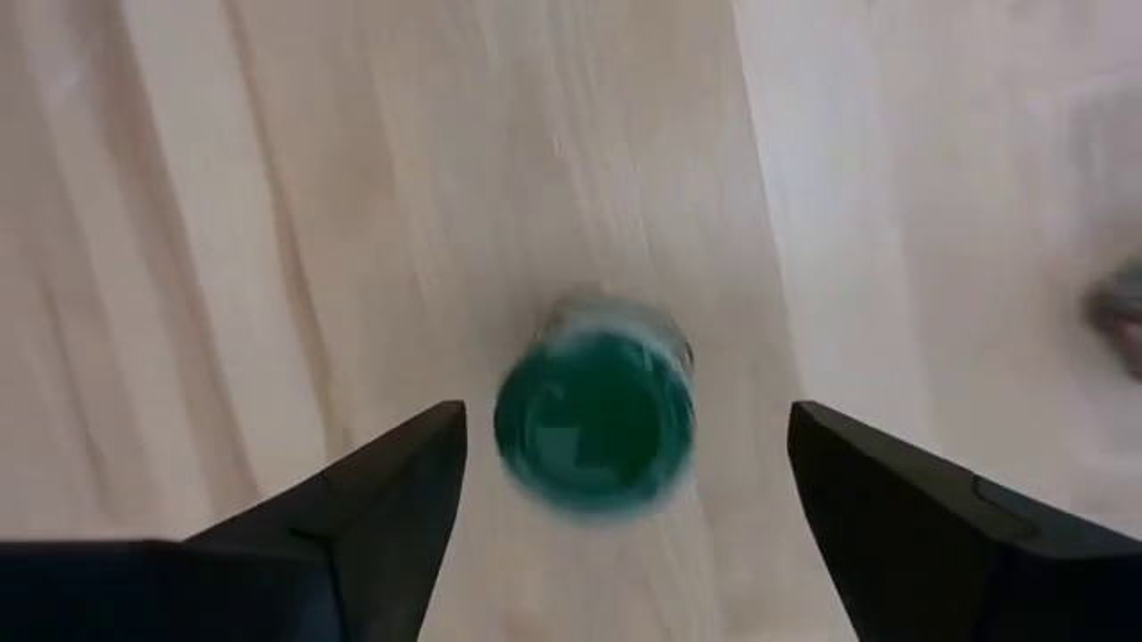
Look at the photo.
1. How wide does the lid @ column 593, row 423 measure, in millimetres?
~43 mm.
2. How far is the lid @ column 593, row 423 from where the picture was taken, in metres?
~0.124 m.
